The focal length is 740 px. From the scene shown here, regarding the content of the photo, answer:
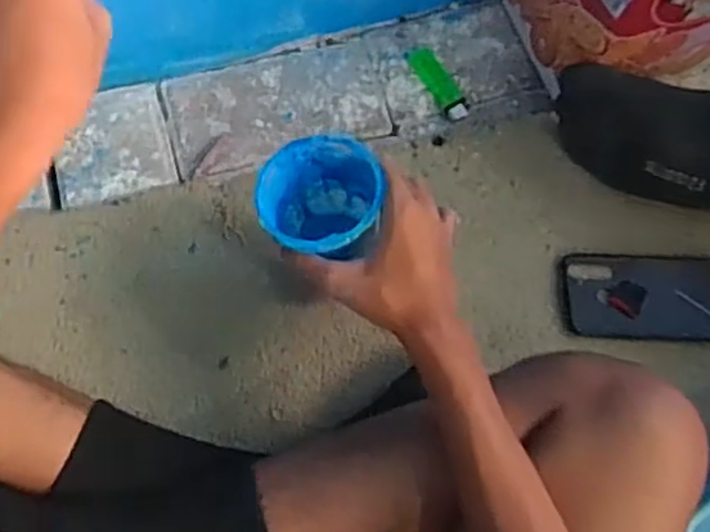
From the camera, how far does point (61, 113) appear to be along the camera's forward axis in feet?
1.114

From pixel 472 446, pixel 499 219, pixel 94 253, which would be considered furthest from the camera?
pixel 499 219

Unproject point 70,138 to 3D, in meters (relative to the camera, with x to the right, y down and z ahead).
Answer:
(-0.273, -0.123, 0.680)

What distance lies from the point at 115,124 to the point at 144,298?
0.178 metres

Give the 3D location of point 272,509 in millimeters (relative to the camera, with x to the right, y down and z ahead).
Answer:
(-58, 162, 512)

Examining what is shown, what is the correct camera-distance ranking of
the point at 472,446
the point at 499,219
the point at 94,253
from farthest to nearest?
the point at 499,219 → the point at 94,253 → the point at 472,446

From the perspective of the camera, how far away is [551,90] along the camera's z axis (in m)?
0.722

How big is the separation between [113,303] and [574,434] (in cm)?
38.0

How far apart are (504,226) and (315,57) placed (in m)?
0.253

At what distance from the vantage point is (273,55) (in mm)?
737

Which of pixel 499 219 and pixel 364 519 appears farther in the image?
pixel 499 219

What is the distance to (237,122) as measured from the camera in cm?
70.8

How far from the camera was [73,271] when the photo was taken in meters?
0.634

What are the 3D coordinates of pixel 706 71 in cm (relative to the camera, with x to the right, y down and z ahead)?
(36.1, -20.5, 78.7)

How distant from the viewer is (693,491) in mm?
512

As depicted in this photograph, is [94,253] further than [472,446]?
Yes

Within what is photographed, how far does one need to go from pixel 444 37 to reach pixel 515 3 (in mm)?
76

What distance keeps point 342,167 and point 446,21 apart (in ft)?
0.902

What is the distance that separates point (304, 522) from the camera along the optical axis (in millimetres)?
506

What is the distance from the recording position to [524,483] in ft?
1.545

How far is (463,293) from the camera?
2.273 feet

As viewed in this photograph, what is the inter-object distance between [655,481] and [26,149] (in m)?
0.426
